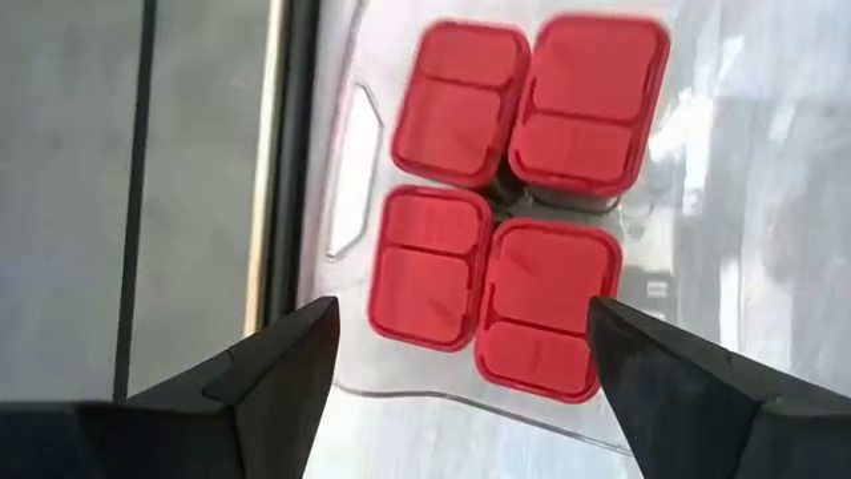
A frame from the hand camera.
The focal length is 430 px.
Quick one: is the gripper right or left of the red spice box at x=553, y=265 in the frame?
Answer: Left.
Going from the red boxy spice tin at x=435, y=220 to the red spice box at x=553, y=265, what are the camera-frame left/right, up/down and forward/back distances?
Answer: 0.043 m to the right, then 0.018 m down, then 0.016 m back.
